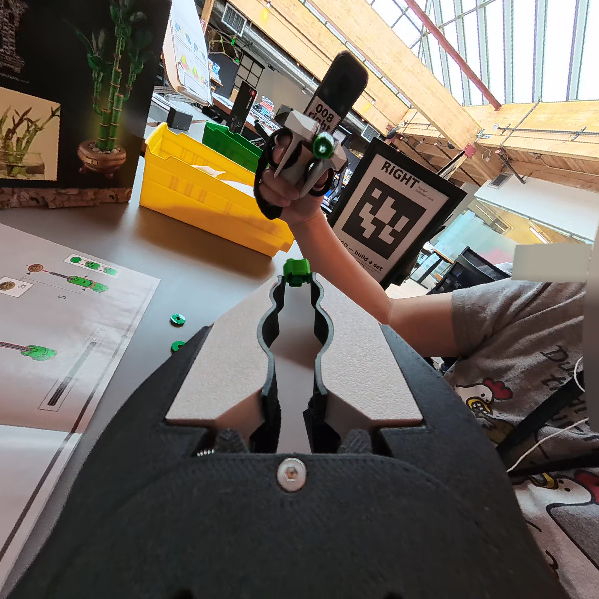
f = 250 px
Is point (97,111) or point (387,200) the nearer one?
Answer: point (97,111)
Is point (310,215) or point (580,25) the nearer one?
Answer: point (310,215)
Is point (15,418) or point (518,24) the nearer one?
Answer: point (15,418)
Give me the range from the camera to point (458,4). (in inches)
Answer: 187.5 inches
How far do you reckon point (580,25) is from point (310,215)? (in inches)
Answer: 264.6 inches
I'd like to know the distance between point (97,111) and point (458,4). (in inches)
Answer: 303.2 inches
